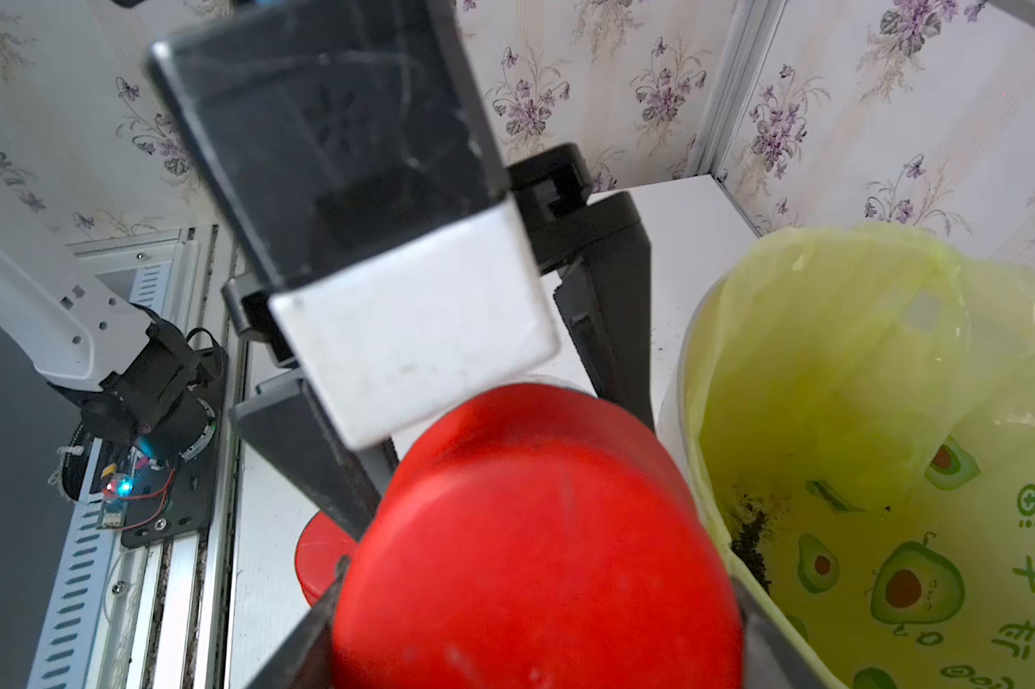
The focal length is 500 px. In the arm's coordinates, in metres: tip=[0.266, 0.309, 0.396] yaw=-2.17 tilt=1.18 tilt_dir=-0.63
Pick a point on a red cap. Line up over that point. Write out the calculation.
Red cap: at (541, 623)
Where the gripper would land: (541, 604)
Offset right in the picture ≈ -0.002 m
Offset up in the picture ≈ -0.008 m
Picture right, in the arm's axes = (cos(yaw), sin(yaw)) = (cos(-2.17), sin(-2.17)) = (-0.564, -0.826)
Picture up, in the arm's axes = (-sin(yaw), cos(yaw)) = (0.826, -0.564)
Move = offset right × picture right + offset up × picture up = -0.002 × (-0.564, -0.826) + (-0.008) × (0.826, -0.564) = (-0.005, 0.006) m
New position = tip + move = (0.266, 0.309) + (-0.005, 0.006) = (0.261, 0.315) m
Distance to move = √((-0.005)² + 0.006²) = 0.008 m
Lined up already (within 0.02 m)? 0.008 < 0.02, so yes
